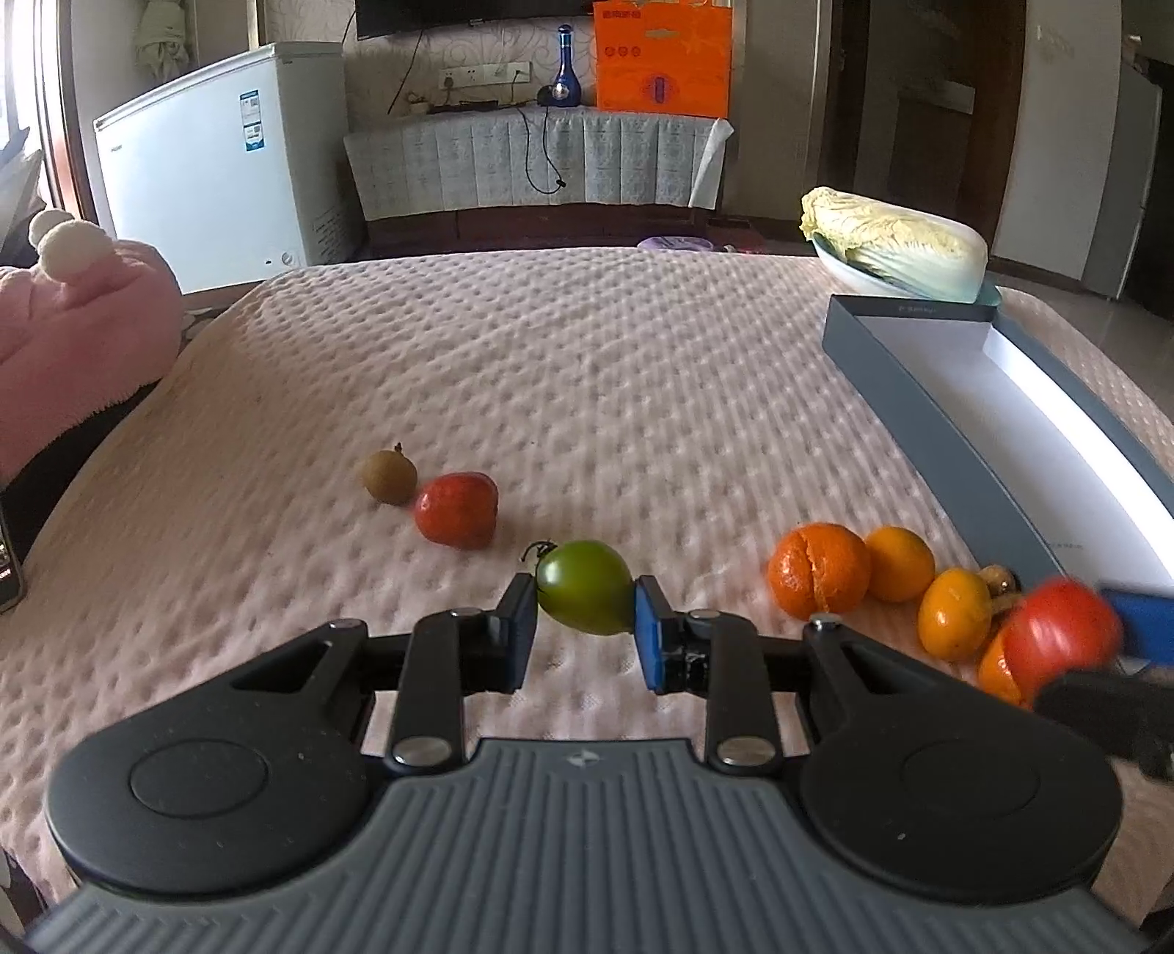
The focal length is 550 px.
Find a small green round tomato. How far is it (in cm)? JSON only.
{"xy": [585, 596], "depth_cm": 14.3}
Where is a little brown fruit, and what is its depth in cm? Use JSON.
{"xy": [389, 478], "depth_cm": 24.0}
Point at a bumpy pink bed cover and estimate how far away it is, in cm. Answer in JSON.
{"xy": [588, 382], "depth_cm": 32.7}
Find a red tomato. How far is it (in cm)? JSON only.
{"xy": [457, 511], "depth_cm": 21.3}
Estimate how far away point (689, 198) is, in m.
1.593
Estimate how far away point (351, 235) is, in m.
1.765
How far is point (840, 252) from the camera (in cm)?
47.0
